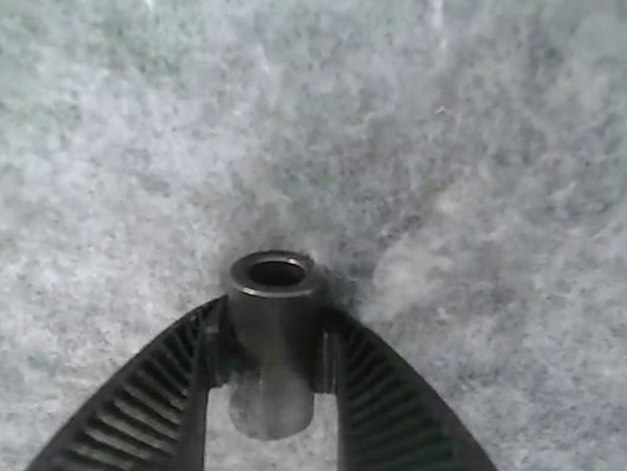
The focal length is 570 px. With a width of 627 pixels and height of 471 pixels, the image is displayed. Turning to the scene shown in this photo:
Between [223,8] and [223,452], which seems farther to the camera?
[223,452]

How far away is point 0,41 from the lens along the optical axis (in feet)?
0.326

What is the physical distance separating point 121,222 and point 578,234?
0.298ft

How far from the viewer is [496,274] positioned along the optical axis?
4.67 inches

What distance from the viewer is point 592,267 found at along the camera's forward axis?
11.8 cm

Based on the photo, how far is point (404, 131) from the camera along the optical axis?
0.347 feet

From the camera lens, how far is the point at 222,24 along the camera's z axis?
0.322ft

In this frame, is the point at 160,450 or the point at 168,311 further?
the point at 168,311

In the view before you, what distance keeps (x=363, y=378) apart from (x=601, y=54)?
70mm

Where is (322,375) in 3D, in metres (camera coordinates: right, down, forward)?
(0.002, 0.029, 0.117)

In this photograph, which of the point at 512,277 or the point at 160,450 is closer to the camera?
the point at 160,450

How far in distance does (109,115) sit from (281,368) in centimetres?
5.8

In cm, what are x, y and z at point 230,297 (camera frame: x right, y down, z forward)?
(-1.6, 1.2, 10.9)

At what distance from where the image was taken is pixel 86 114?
0.344 ft

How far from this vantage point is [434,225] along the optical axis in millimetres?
114

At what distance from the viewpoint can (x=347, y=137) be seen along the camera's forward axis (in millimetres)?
106

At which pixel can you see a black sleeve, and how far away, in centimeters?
(273,347), 11.0 centimeters
